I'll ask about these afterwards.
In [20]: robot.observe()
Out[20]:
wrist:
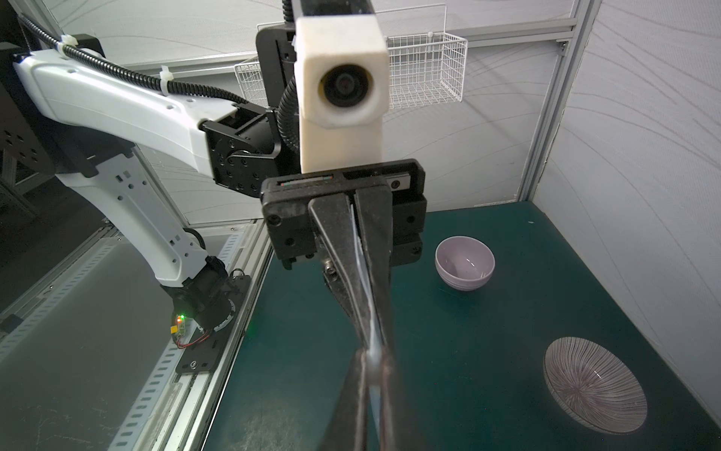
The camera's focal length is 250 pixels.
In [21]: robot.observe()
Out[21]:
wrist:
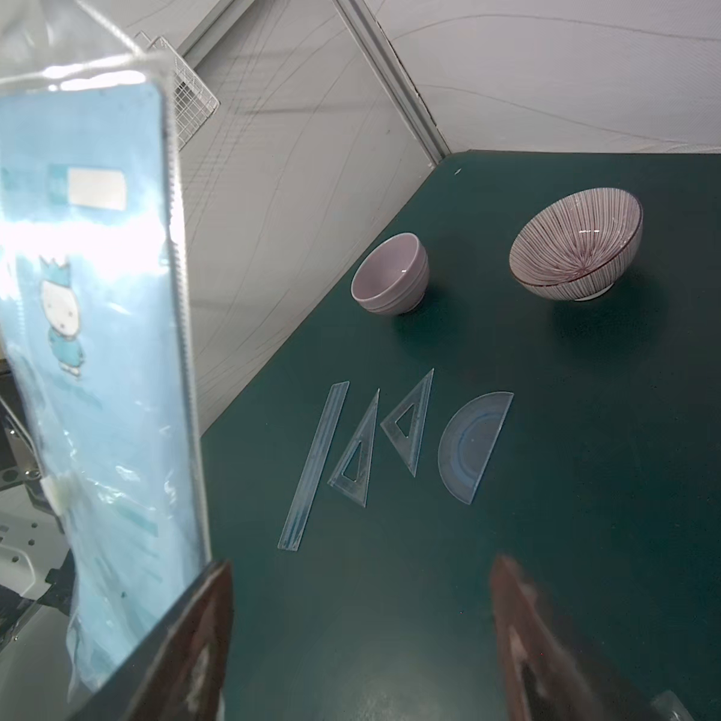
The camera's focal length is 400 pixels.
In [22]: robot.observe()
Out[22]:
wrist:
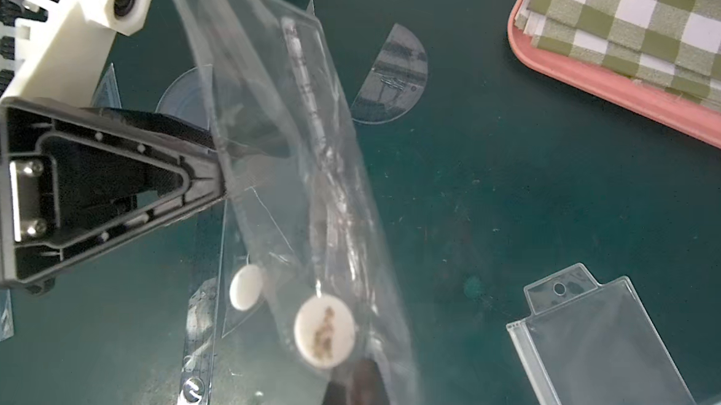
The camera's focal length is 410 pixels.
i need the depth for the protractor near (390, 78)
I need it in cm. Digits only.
35.7
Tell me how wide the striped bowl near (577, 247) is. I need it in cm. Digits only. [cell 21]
13.0
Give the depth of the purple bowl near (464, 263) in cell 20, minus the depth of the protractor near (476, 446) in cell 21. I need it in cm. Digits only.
19.8
